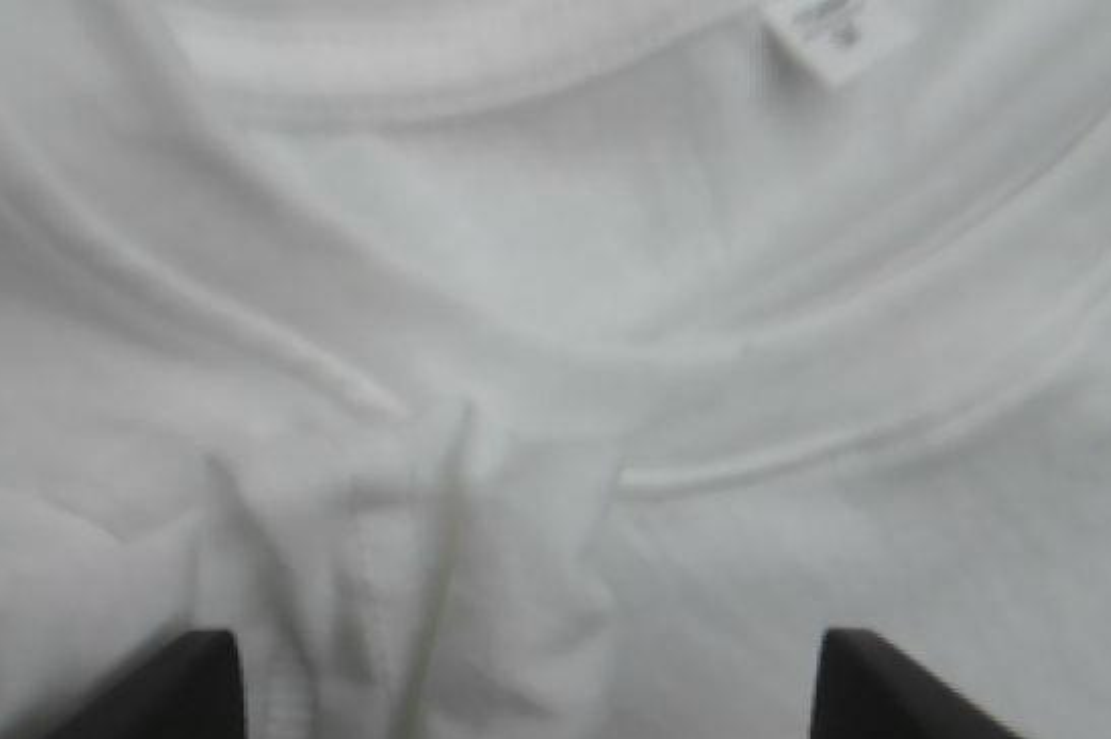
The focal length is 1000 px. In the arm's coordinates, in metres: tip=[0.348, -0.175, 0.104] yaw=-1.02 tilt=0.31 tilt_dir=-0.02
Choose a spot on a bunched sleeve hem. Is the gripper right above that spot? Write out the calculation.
Bunched sleeve hem: pixel (433, 551)
Spot straight below the gripper: (541, 700)
Offset right in the image ≈ -0.012 m
Offset up in the image ≈ 0.018 m
Image right, in the arm's axes = (cos(yaw), sin(yaw)) = (cos(-1.02), sin(-1.02)) = (0.523, -0.852)
Image up, in the arm's axes = (-sin(yaw), cos(yaw)) = (0.852, 0.523)
Move = offset right · image right + offset up · image up = -0.012 · (0.523, -0.852) + 0.018 · (0.852, 0.523) = (0.009, 0.020) m
Target = tip + move = (0.348, -0.175) + (0.009, 0.020) = (0.357, -0.155) m
Distance to move = √(0.009² + 0.020²) = 0.022 m
Lined up (within 0.02 m)? 0.022 ≥ 0.02, so no
